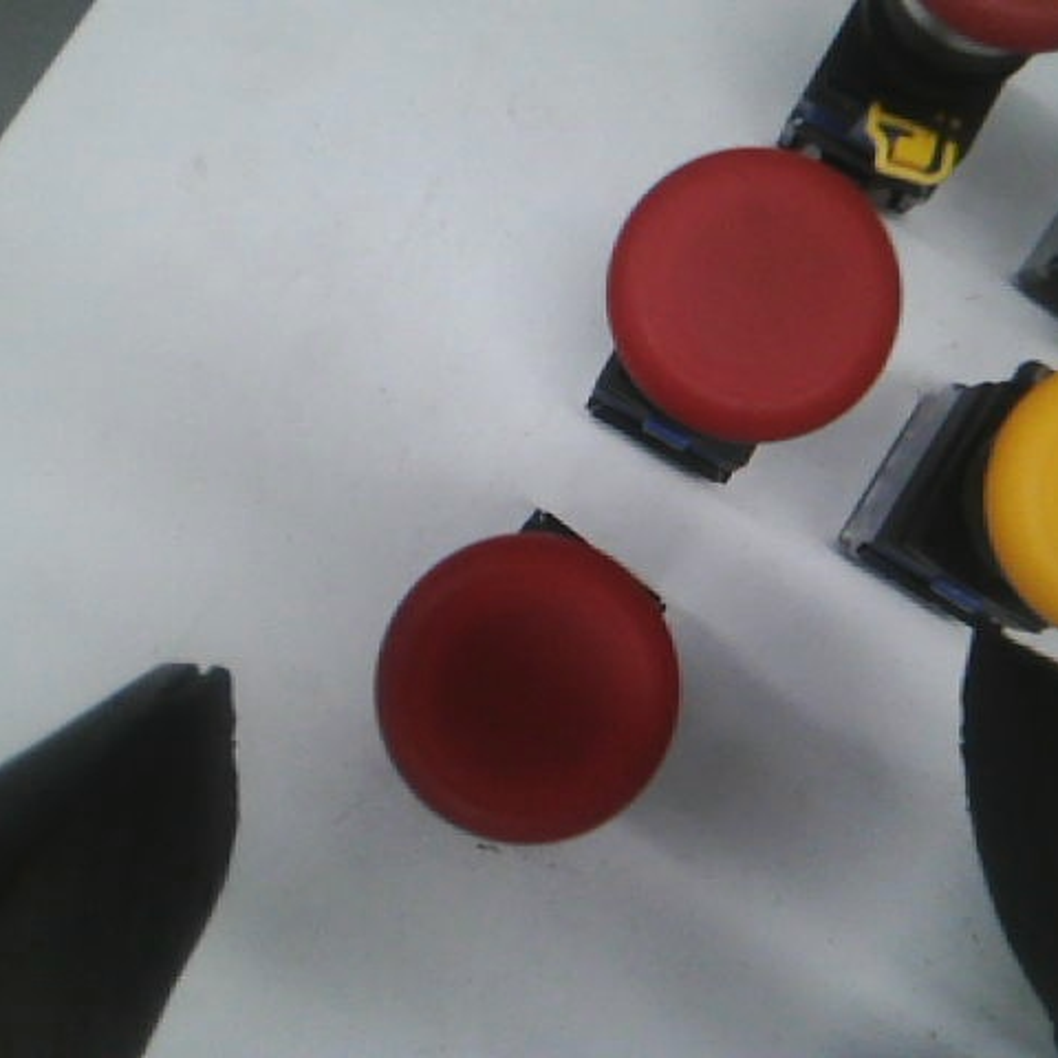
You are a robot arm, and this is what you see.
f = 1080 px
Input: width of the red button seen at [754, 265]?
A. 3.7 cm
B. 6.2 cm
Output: A.
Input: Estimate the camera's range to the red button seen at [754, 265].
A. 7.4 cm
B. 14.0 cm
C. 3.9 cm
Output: B.
